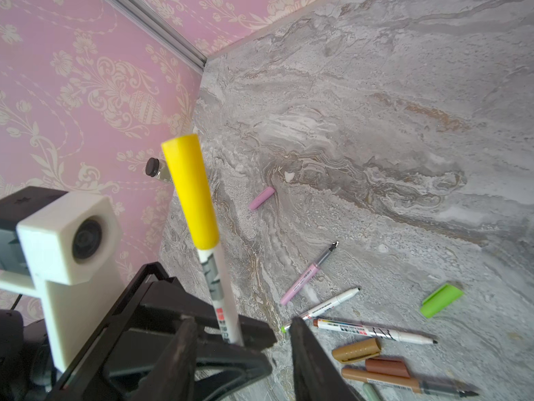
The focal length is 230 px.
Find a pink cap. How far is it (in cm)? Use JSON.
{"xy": [261, 198], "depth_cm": 42.2}
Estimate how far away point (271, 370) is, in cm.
11.6
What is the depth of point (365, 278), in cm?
29.1
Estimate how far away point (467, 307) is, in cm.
22.7
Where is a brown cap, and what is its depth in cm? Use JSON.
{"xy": [357, 350], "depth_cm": 27.2}
